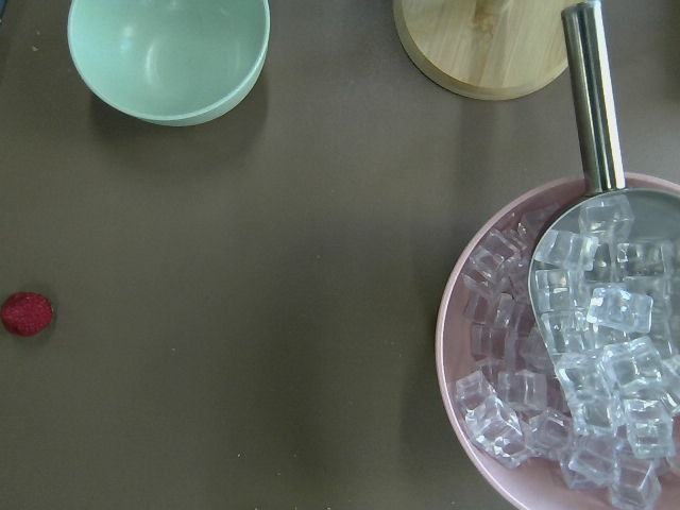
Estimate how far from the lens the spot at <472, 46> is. About 374 millimeters from the camera.
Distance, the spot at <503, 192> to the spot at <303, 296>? approx 170 millimeters
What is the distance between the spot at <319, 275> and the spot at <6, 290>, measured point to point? I'd say 231 millimeters.
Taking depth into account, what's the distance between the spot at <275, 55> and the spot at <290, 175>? About 97 millimeters apart.
